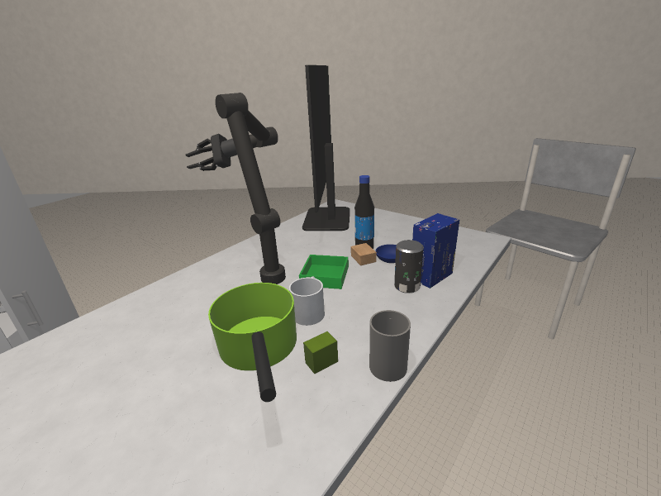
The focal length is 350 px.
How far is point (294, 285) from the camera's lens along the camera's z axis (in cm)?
81.2

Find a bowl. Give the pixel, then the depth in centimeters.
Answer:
(387,253), 106.5 centimeters

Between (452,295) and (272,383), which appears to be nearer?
(272,383)

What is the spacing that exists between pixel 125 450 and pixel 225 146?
0.806 m

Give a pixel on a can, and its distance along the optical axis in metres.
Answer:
(408, 266), 0.846 metres

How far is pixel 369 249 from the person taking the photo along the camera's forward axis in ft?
3.396

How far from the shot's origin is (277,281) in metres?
0.942

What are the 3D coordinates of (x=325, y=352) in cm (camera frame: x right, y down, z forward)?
(-1.0, 19.6, 65.7)

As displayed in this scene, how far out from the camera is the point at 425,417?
1361 millimetres

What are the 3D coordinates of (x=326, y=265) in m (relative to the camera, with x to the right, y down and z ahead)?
(-0.011, 0.052, 1.021)

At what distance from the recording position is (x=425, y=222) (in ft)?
2.874

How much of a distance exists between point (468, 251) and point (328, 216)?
0.509 metres

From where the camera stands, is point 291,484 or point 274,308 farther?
point 274,308

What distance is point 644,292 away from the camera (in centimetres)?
200.9

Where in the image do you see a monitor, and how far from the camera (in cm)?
(322, 155), 114.6 cm

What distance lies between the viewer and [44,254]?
1187 mm

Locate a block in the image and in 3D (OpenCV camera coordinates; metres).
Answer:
[363,254], at (0.097, 0.018, 1.009)

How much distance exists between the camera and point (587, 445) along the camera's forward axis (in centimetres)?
123.2

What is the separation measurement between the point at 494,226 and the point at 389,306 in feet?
4.010

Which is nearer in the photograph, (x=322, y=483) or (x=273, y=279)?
(x=322, y=483)

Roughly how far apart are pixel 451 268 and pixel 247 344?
578 mm
